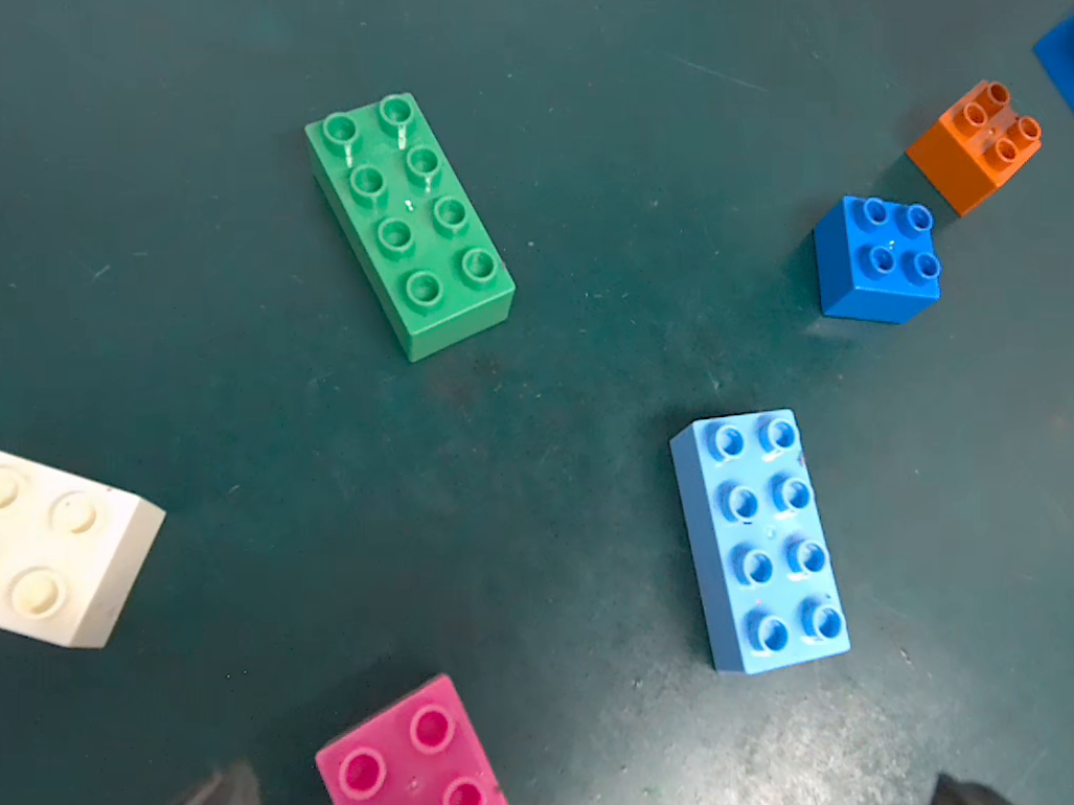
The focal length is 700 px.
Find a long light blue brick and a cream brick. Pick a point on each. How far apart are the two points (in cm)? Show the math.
Long light blue brick: at (762, 538), depth ≈ 18.5 cm
Cream brick: at (38, 549), depth ≈ 14.6 cm
Offset across the image ≈ 16.0 cm
Depth offset = 18.5 - 14.6 = 3.9 cm
Straight-line distance = √(offset across the image² + depth offset²) = √(16.0² + 3.9²) = 16.5 cm
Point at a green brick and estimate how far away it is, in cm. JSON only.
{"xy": [409, 223], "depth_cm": 18.2}
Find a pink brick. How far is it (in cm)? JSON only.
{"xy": [409, 787], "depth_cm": 14.9}
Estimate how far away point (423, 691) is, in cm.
15.5
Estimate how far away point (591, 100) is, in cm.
23.1
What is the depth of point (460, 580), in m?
0.182
